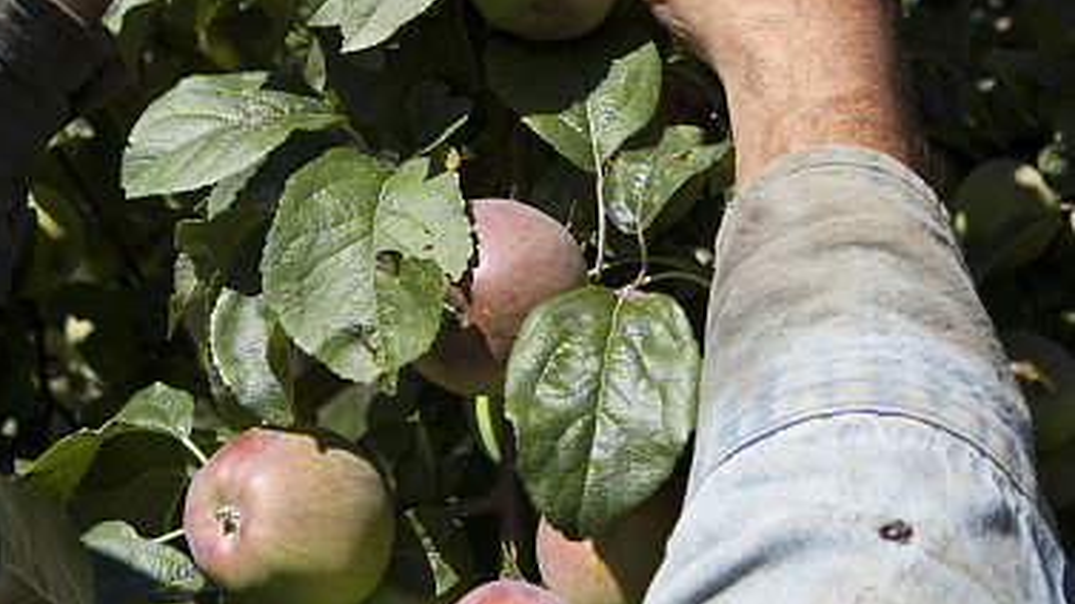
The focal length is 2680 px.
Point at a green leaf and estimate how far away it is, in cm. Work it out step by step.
Position in the image: (600, 403)
Edges: (568, 534), (625, 292)
Apparent size = sqrt((625 - 568)**2 + (534 - 292)**2) = 249 px
True size ~ 6.8 cm
Distance = focal length * true size / apparent size = 2680 * 6.8 / 249 = 73.2 cm
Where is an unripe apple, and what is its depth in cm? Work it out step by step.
Position in the image: (289, 525)
Edges: (189, 491), (386, 559)
Apparent size = sqrt((386 - 189)**2 + (559 - 491)**2) = 208 px
True size ~ 6.2 cm
Distance = focal length * true size / apparent size = 2680 * 6.2 / 208 = 79.9 cm
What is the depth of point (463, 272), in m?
0.771
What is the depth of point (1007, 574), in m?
0.639
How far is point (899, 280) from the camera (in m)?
0.687
